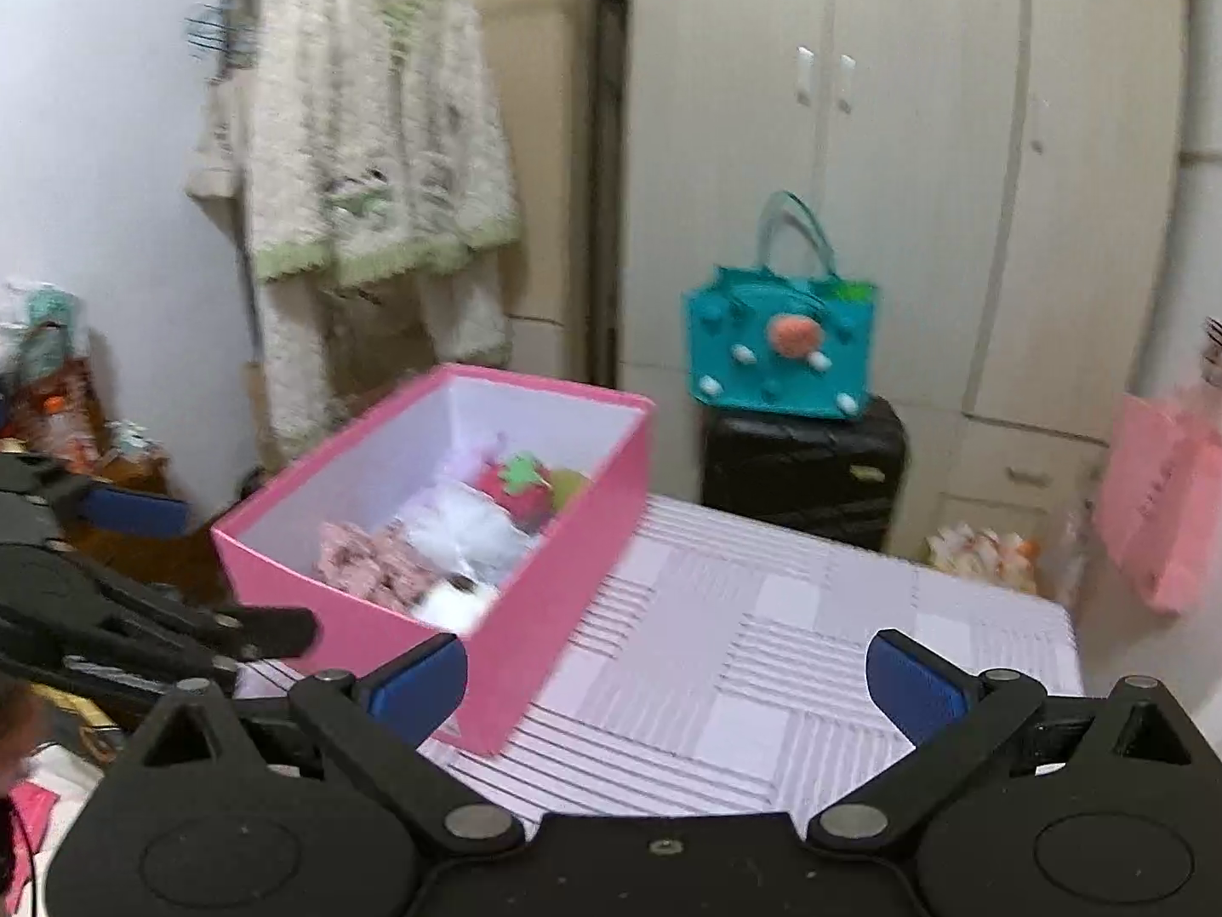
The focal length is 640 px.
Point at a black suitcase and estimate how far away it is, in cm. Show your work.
Pixel: (827, 479)
Edges: (703, 428), (902, 481)
Size in the image = sqrt((902 - 703)**2 + (481 - 428)**2) = 206 px
True size ~ 34.6 cm
Depth = focal length * true size / size in the image = 640 * 34.6 / 206 = 107.5 cm
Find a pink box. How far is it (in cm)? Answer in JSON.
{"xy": [392, 453], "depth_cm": 49.9}
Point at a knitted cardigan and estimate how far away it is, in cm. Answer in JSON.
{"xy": [378, 153], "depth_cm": 85.9}
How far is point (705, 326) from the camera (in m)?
0.981
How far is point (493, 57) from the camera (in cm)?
104.9
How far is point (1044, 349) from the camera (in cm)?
103.2
